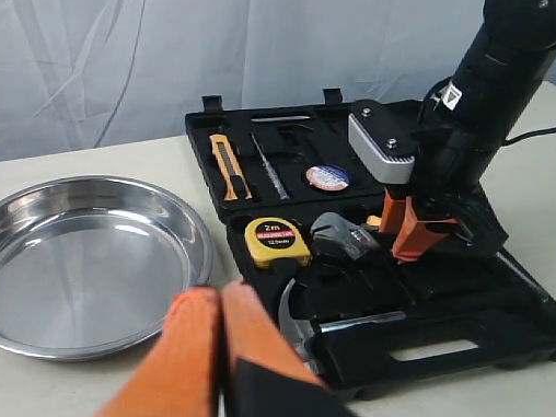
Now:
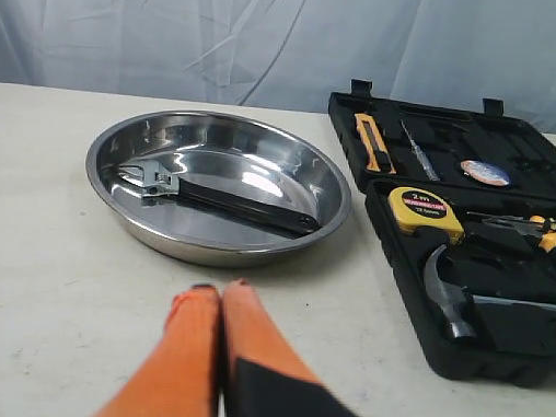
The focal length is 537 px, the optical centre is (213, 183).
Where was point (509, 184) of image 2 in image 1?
[348, 185]
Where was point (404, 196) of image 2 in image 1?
[257, 230]
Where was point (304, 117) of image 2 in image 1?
[165, 144]
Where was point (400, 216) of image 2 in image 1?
[255, 253]
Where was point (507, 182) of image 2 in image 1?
[346, 183]
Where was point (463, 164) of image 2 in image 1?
[308, 173]
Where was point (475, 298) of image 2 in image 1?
[323, 327]
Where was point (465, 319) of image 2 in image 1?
[315, 355]
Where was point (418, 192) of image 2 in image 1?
[269, 221]
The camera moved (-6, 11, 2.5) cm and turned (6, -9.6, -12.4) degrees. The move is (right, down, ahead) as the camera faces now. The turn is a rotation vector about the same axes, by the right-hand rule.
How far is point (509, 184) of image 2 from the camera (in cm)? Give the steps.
Same point in image 1: (348, 185)
Lens distortion: small
Without the rotation = (348, 185) rotated by (-6, 9.6, 12.4) degrees = (440, 284)
Shift in y = 284 - 184 = 100 px
Pixels from centre = 284 - 183 = 101 px
Depth = (focal length * move down - pixels from centre * move ahead) / shift = (537 * 11 - 101 * 2.5) / 100 = (5907 - 252.5) / 100 = 5654.5 / 100 = 56.5 cm
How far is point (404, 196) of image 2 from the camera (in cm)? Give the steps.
Same point in image 1: (257, 230)
Lens distortion: small
Without the rotation = (257, 230) rotated by (-6, 9.6, 12.4) degrees = (333, 308)
Shift in y = 308 - 196 = 112 px
Pixels from centre = 308 - 183 = 125 px
Depth = (focal length * move down - pixels from centre * move ahead) / shift = (537 * 11 - 125 * 2.5) / 112 = (5907 - 312.5) / 112 = 5594.5 / 112 = 50.0 cm
